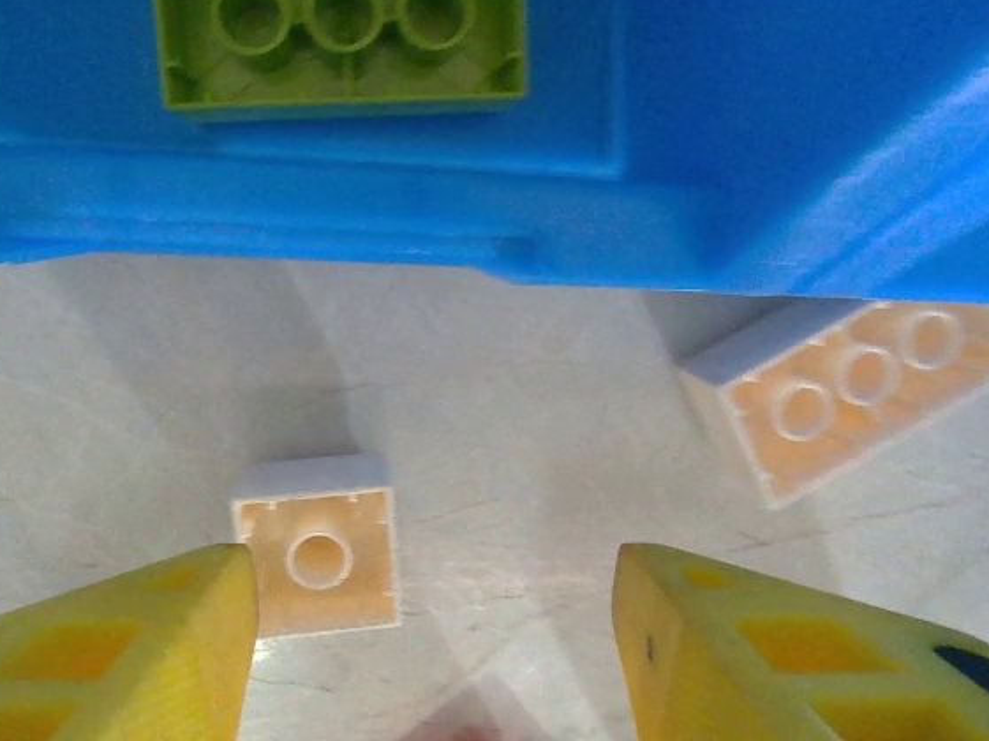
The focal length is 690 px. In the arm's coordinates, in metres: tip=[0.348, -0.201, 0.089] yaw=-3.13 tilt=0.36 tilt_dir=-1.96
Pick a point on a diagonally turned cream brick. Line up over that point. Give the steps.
Diagonally turned cream brick: pixel (824, 380)
Where the gripper would land: (388, 435)
Offset right in the picture ≈ 0.092 m
Offset up in the picture ≈ 0.014 m
Picture right, in the arm's axes = (cos(yaw), sin(yaw)) = (cos(-3.13), sin(-3.13)) = (-1.000, -0.012)
Picture up, in the arm's axes = (-sin(yaw), cos(yaw)) = (0.012, -1.000)
Move = offset right · picture right + offset up · picture up = 0.092 · (-1.000, -0.012) + 0.014 · (0.012, -1.000) = (-0.092, -0.015) m
Goal = tip + move = (0.348, -0.201) + (-0.092, -0.015) = (0.256, -0.216) m
Length of the move = √((-0.092)² + (-0.015)²) = 0.093 m
Already lined up (within 0.02 m)? 0.093 ≥ 0.02, so no
